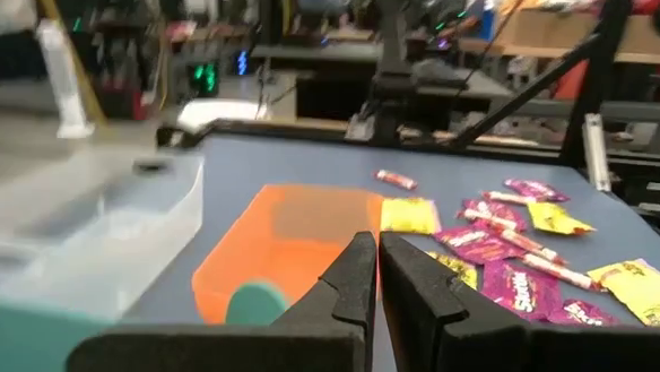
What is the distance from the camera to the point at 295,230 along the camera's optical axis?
410 millimetres

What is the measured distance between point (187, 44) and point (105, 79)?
3.466 feet

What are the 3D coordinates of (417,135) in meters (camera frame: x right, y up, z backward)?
(0.187, 0.108, -0.777)

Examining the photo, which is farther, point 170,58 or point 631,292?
point 170,58

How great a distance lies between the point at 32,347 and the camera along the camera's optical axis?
21.6 centimetres

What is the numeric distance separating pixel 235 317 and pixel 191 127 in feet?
2.014

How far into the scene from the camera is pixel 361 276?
75 mm

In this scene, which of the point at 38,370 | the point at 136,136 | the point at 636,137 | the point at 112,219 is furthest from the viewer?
the point at 136,136

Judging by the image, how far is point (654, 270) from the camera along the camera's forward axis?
368 mm

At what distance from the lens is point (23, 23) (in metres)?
4.038

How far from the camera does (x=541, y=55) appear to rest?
1912 millimetres

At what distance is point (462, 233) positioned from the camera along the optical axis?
440 millimetres

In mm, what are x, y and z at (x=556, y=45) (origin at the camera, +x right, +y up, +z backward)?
(1193, 737, -1884)

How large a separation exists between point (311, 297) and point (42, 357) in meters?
0.239

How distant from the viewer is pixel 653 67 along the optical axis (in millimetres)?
1971

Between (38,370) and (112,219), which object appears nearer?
(38,370)

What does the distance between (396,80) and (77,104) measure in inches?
157.97

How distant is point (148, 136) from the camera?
3.584 metres

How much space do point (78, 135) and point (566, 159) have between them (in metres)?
4.038

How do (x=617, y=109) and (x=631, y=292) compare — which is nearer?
(x=631, y=292)

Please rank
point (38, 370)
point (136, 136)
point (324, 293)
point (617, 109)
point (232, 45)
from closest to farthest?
point (324, 293) → point (38, 370) → point (617, 109) → point (136, 136) → point (232, 45)

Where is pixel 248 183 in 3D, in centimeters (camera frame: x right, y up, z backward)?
(-12.3, 0.3, -55.7)

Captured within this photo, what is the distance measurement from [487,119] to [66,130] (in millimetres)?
4125
